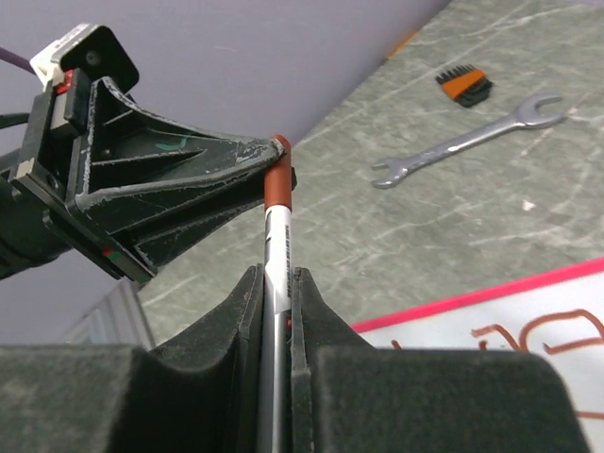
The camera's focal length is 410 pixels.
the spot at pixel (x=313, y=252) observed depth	20 inches
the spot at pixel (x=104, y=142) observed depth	8 inches
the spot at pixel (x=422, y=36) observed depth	25 inches
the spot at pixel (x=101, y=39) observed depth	10 inches
